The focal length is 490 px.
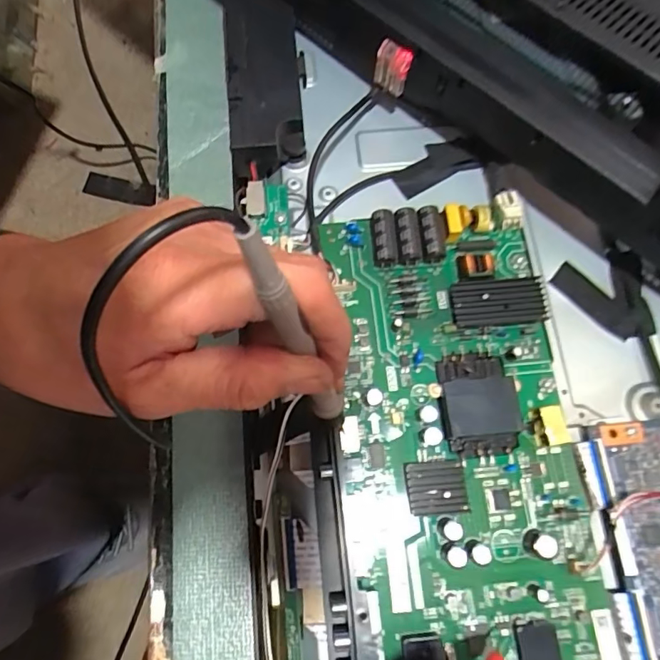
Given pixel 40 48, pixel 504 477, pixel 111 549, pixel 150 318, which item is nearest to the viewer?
pixel 150 318

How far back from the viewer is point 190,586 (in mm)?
281

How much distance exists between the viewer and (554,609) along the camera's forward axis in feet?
0.760

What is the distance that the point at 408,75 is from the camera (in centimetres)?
30.6

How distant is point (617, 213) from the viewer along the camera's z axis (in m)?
0.263

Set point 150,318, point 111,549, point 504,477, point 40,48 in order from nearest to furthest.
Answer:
point 150,318
point 504,477
point 111,549
point 40,48

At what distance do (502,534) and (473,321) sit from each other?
11.1 cm

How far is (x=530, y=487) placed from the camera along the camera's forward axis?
9.80 inches

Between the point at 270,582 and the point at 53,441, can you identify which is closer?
the point at 270,582

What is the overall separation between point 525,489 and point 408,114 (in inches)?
9.63

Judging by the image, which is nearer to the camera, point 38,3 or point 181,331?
point 181,331

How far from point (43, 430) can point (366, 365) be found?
0.493 metres

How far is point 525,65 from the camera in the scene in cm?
34.6

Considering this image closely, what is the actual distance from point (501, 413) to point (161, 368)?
17.1 centimetres

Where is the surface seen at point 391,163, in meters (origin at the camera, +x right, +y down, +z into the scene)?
(0.040, -0.107, 0.315)

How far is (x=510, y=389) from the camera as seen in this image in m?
0.254

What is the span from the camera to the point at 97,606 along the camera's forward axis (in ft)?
1.732

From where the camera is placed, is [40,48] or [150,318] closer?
[150,318]

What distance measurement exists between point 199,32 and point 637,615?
48.2cm

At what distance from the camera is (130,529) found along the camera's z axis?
0.494m

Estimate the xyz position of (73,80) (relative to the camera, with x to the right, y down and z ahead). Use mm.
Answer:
(-381, -370, 724)

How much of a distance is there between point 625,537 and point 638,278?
14.7 cm

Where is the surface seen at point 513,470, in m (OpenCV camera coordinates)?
(0.095, 0.073, 0.251)
